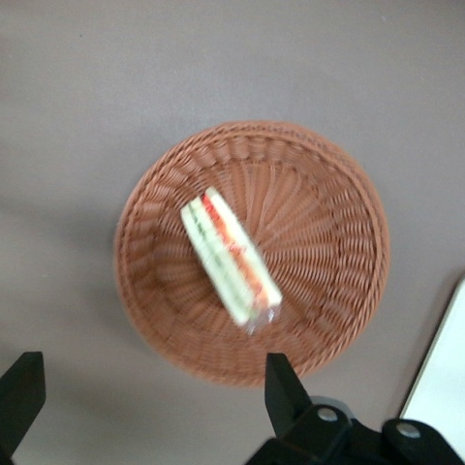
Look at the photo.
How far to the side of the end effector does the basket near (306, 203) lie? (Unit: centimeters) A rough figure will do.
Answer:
15 centimeters to the right
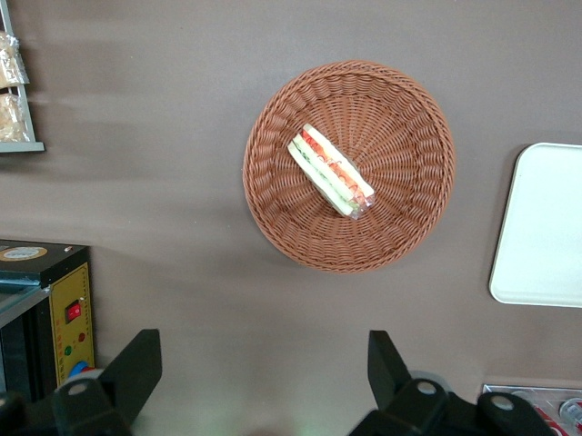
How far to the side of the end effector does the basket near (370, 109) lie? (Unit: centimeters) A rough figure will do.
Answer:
13 centimeters to the right
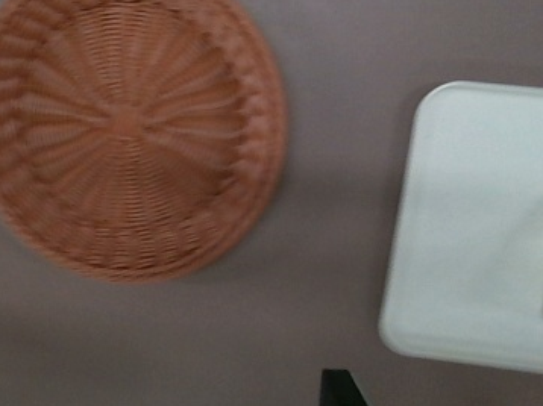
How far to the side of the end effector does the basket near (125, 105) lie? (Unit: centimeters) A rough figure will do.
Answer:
5 centimeters to the left
